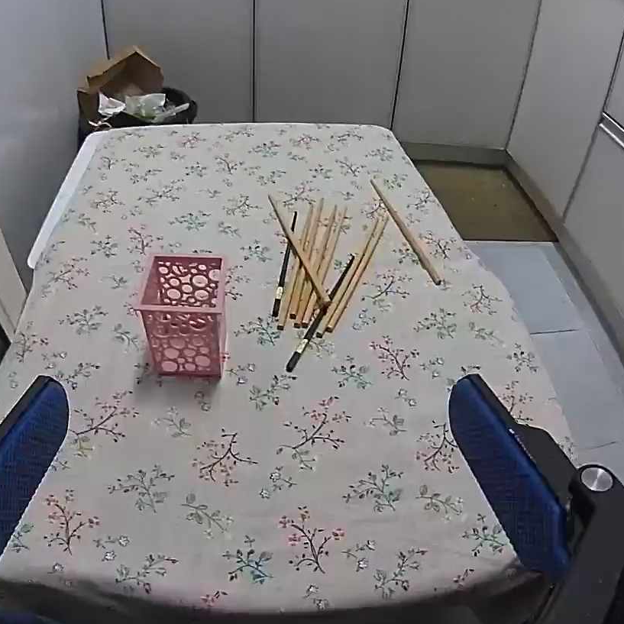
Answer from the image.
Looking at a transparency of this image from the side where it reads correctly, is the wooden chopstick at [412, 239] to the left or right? right
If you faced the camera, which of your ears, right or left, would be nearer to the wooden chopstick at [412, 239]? left
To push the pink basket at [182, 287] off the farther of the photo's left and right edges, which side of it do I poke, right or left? left
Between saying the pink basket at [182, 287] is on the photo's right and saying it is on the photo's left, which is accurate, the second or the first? the second
